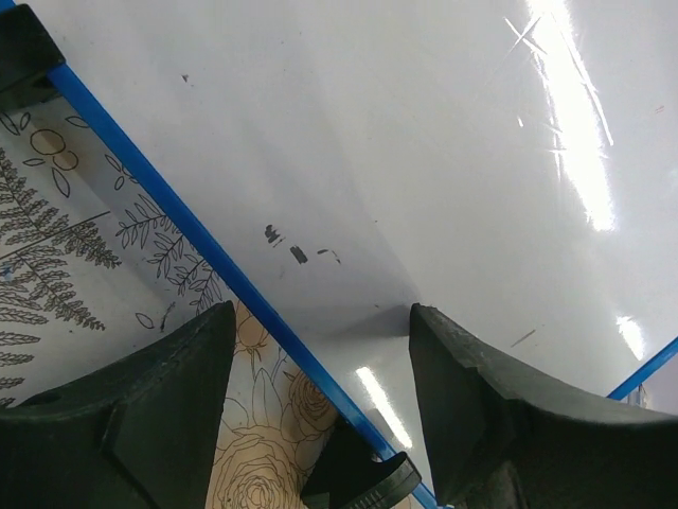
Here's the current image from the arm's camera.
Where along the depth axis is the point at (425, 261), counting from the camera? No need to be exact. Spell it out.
Fifteen centimetres.
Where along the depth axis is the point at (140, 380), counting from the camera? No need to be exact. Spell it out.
Eight centimetres.
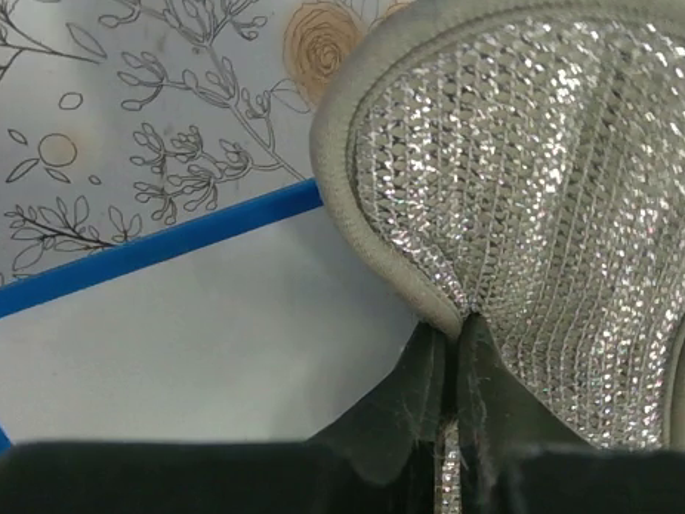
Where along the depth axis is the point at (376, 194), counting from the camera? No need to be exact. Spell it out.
Twelve centimetres.
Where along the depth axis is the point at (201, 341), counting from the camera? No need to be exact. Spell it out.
Fifteen centimetres.
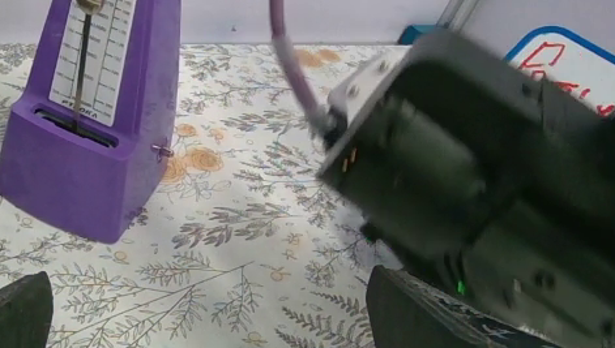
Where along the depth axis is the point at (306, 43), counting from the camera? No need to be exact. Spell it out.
Seventy-four centimetres.
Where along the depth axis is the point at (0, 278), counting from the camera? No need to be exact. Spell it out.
Thirty centimetres.
